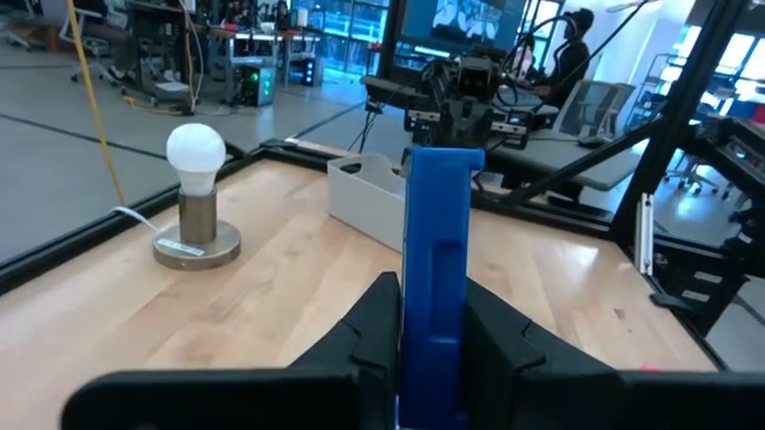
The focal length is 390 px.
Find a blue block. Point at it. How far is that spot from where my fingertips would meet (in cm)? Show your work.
Where the fingertips would meet: pixel (421, 287), depth ~ 11.0 cm
Blue block: pixel (436, 227), depth ~ 8.4 cm
Forward = object depth - fingertip depth = 8.4 - 11.0 = -2.6 cm
Right of the fingertips ~ 0.1 cm
Down from the fingertips ~ -1.7 cm
Distance = sqrt(forward**2 + right**2 + down**2) = sqrt((-2.6)**2 + 0.1**2 + (-1.7)**2) = 3.1 cm
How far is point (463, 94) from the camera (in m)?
0.568
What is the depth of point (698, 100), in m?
0.627
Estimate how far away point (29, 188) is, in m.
2.210
